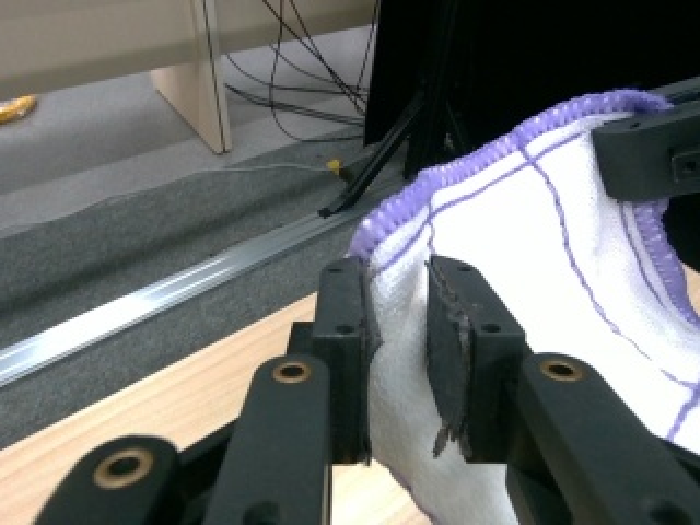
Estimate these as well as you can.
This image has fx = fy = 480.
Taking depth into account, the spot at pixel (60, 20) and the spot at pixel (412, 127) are 90.1 centimeters apart.
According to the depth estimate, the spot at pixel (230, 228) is 132.8 centimeters from the camera.
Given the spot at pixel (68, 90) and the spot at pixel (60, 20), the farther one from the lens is the spot at pixel (68, 90).
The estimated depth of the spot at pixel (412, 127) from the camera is 135.5 centimeters.
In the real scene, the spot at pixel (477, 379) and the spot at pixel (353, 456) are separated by 2.5 centimeters, point to point.
